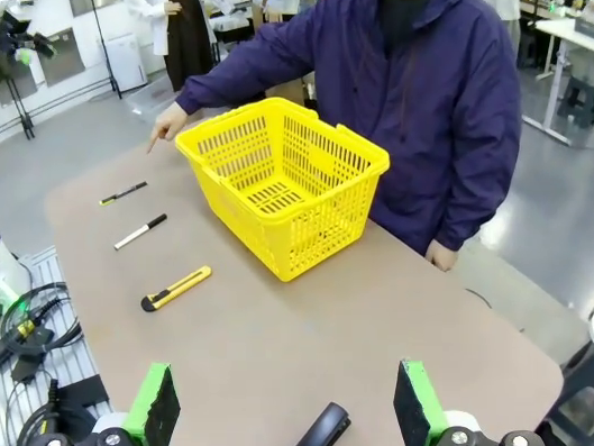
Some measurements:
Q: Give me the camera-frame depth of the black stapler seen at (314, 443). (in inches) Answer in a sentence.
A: It's 18.1 inches away.
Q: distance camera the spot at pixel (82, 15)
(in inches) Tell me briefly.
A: 134.2 inches, roughly.
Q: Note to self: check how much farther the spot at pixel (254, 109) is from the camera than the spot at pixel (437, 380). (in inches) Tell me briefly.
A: Close to 11.3 inches.
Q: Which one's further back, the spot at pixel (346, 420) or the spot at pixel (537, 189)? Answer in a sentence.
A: That would be the spot at pixel (537, 189).
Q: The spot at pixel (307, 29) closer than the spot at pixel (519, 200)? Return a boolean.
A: True
